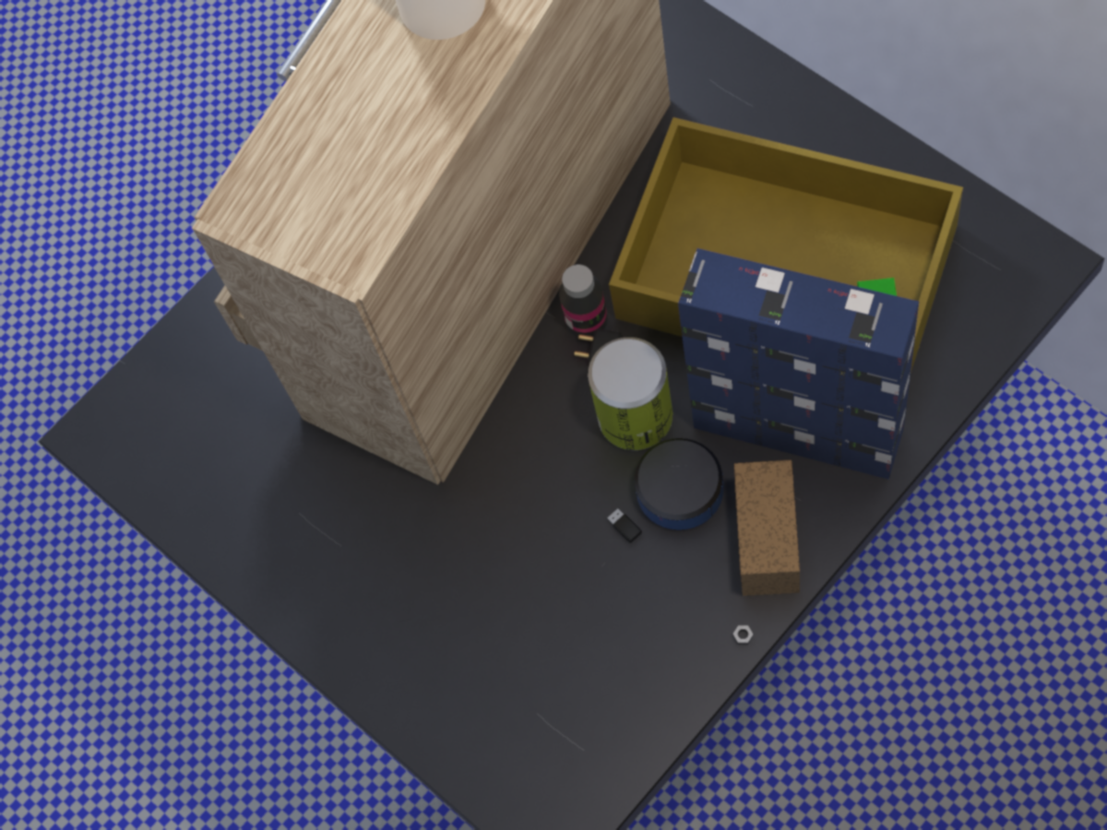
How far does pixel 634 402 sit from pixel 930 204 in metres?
0.383

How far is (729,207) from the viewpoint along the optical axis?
200.7 centimetres

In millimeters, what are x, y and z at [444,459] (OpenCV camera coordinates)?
(-107, 44, 1897)

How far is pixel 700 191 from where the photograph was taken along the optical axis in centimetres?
201.9

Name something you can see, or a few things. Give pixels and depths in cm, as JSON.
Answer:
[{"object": "can", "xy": [679, 483], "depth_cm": 185.5}, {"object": "nut", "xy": [739, 631], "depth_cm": 181.9}]

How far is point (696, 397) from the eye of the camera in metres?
1.842

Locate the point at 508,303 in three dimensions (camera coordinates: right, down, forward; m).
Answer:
(-0.043, -0.108, 1.878)

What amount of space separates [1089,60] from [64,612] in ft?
5.138

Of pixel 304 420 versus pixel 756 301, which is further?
pixel 304 420

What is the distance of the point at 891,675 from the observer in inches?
100.44

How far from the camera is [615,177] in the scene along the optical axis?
200.9 centimetres

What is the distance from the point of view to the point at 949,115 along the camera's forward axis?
7.699ft

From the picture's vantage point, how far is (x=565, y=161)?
1.856 meters

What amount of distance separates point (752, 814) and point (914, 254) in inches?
34.33

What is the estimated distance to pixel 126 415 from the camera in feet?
6.541

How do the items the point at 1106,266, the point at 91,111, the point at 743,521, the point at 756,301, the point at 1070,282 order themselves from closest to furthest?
the point at 756,301 → the point at 743,521 → the point at 1070,282 → the point at 1106,266 → the point at 91,111

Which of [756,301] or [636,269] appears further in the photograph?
[636,269]

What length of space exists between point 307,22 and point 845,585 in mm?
1256
